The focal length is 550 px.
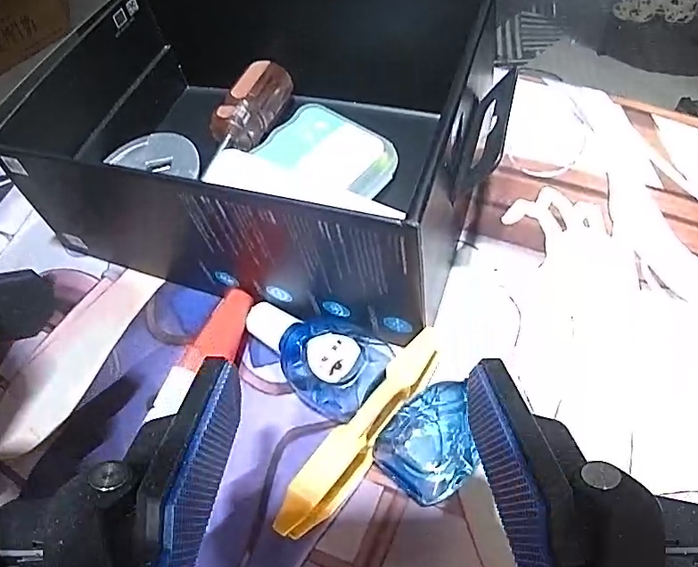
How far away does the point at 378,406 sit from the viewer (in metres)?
0.16

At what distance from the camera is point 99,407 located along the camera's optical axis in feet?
0.64

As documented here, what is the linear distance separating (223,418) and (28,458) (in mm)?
136

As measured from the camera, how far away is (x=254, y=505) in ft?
0.56

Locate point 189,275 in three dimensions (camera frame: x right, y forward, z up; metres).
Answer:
(-0.061, 0.205, 0.003)

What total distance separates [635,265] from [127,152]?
0.23 metres

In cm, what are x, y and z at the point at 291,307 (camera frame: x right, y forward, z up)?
(-2.0, 19.6, -0.9)

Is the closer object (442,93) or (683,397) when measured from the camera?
(683,397)

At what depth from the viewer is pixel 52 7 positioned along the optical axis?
1175mm

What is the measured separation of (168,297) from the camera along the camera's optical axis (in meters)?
0.22

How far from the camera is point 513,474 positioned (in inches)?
3.34

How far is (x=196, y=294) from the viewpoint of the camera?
21.7 centimetres

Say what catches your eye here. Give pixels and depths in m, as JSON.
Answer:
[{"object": "yellow clip", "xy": [360, 426], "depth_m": 0.154}]

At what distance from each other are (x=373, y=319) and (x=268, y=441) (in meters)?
0.06

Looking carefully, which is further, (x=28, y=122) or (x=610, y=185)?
(x=610, y=185)

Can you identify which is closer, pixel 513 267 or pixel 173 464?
pixel 173 464

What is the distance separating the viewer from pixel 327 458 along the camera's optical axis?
149 mm

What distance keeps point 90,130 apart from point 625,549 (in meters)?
0.26
